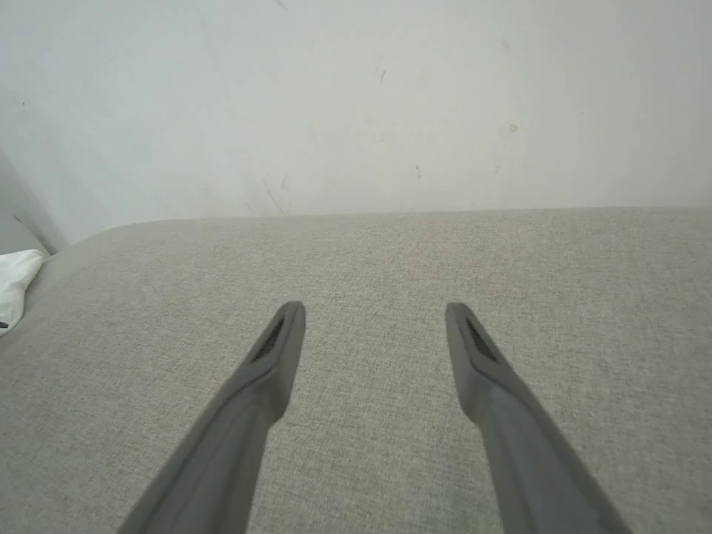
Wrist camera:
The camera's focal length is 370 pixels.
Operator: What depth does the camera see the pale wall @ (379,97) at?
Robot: 47.5 centimeters.
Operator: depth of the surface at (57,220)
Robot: 97.4 centimeters.
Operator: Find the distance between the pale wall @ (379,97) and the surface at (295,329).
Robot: 44.7 centimeters.
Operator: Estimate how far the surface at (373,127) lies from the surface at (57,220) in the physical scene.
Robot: 93.4 centimeters.
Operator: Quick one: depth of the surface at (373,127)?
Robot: 50.1 centimeters.
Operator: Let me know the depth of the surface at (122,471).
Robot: 18.5 centimeters.
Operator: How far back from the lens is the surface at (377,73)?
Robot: 45.7 centimeters.
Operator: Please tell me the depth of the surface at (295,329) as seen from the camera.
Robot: 9.9 centimeters.
